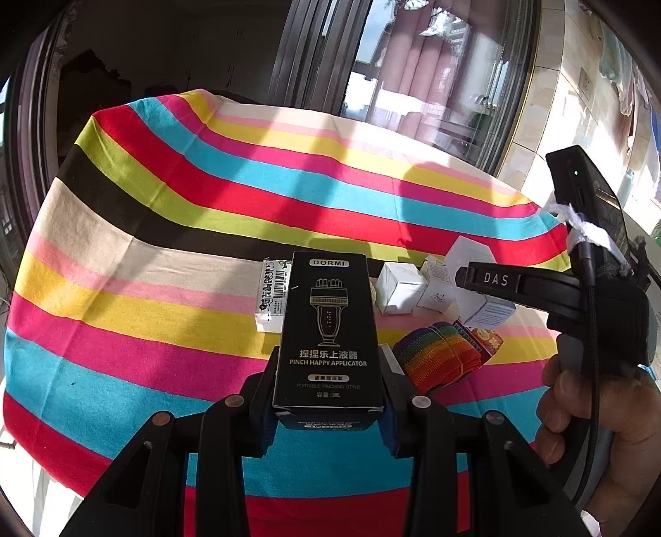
> Any idea how far the spot at pixel (518, 178) is from the spot at pixel (164, 262) (mm)?
about 800 millimetres
> farther from camera: the spot at pixel (162, 263) or the spot at pixel (518, 178)?
the spot at pixel (518, 178)
> The spot at pixel (370, 431) or the spot at pixel (164, 262): which one is nearer the camera?
the spot at pixel (370, 431)
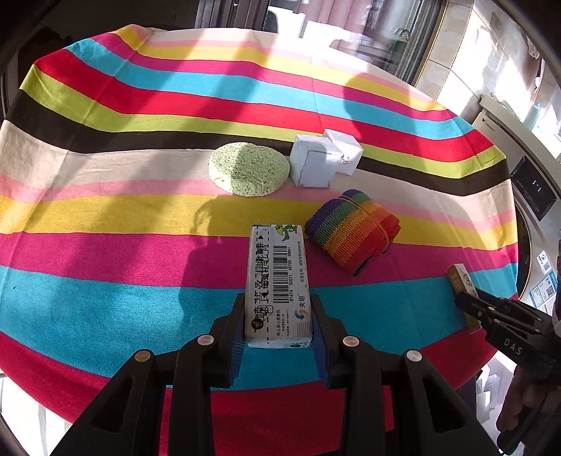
> Any idea how far the spot at pixel (415, 168) is from the spot at pixel (362, 136) (mm)?
about 117 millimetres
> farther from camera: the spot at pixel (284, 82) or the spot at pixel (200, 268)?
the spot at pixel (284, 82)
> The spot at pixel (237, 329) or the spot at pixel (322, 202): which one is nearer the camera?
the spot at pixel (237, 329)
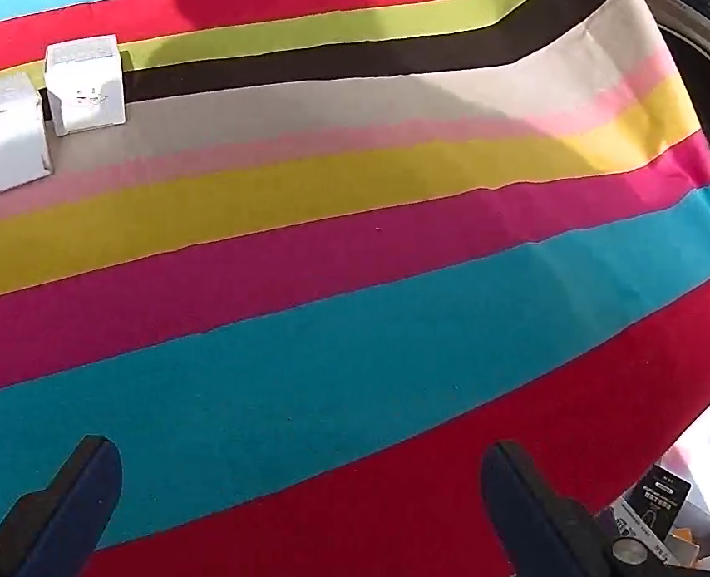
> Any idea how far the spot at pixel (674, 396) is from the spot at pixel (462, 24) (mm)?
about 336 millimetres
> farther from camera: the spot at pixel (462, 24) or the spot at pixel (600, 406)?
the spot at pixel (462, 24)
> The spot at pixel (530, 36) or the spot at pixel (446, 254): which one is nearer the camera?
the spot at pixel (446, 254)
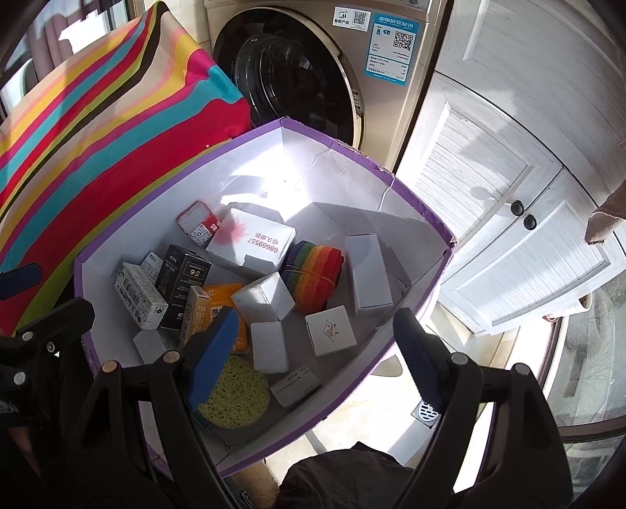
> Any idea how far the spot at pixel (285, 63) is from the spot at pixel (349, 288) (mm)?
about 590 millimetres
> farther from camera: the spot at pixel (379, 429) or the spot at pixel (351, 120)?
the spot at pixel (379, 429)
